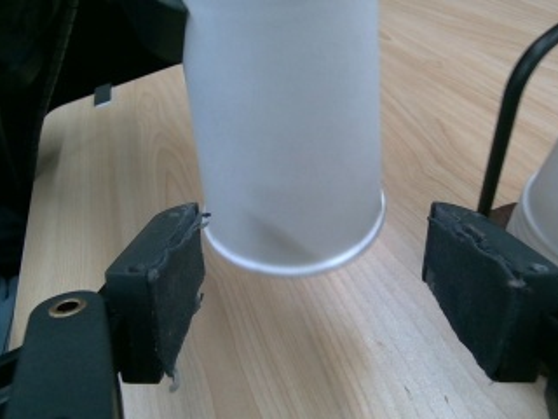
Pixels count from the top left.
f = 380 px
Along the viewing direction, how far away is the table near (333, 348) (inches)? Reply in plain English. The depth is 8.0 inches.
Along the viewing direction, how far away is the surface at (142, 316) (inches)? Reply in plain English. The depth is 2.7 inches.
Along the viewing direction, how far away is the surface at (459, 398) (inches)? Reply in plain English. The depth is 6.9 inches.
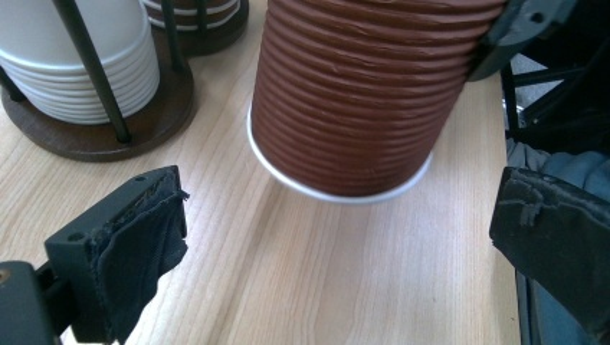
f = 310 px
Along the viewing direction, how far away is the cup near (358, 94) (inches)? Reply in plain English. The depth is 6.0 inches.
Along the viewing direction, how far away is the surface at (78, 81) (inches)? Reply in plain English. The depth is 6.0 inches.
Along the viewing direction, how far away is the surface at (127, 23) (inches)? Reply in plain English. The depth is 6.1 inches.
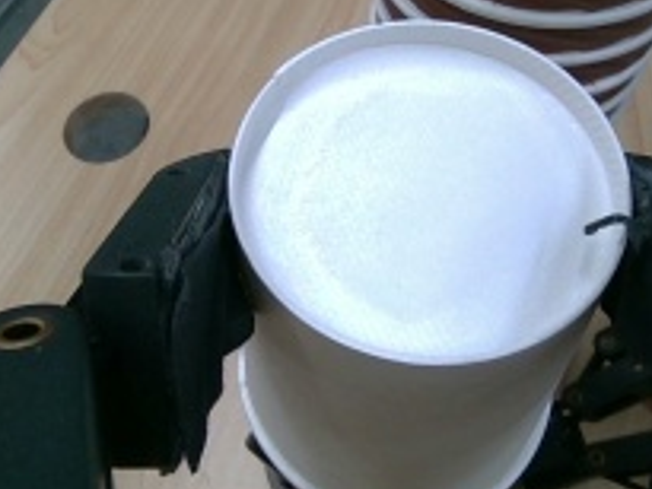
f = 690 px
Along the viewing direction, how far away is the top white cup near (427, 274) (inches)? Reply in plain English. The depth is 3.6 inches.
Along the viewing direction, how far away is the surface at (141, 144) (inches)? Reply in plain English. The depth is 15.4 inches.
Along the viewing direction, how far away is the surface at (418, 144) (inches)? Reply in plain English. The depth is 3.9 inches.
